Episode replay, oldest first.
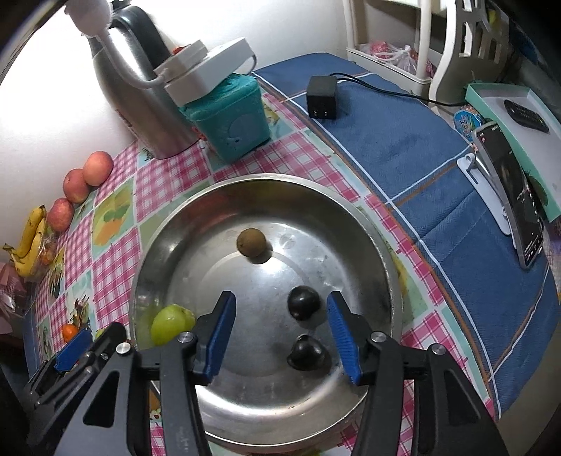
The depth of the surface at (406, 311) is 14.7 cm.
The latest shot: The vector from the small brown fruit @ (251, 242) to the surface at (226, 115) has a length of 12.8 cm.
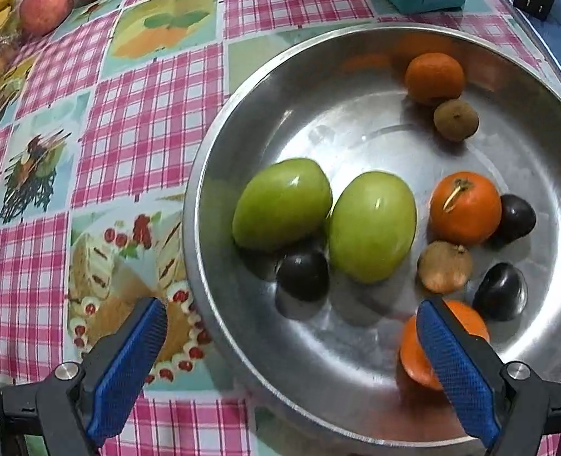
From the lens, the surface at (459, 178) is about 14.0 cm away.
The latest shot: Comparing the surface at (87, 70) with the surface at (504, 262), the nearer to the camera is the surface at (504, 262).
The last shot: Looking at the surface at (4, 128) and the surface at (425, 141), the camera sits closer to the surface at (425, 141).
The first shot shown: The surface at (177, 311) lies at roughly 15.7 cm from the camera.
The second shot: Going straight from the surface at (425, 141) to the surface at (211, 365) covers 17.0 cm.
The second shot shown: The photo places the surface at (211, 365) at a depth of 16.2 cm.
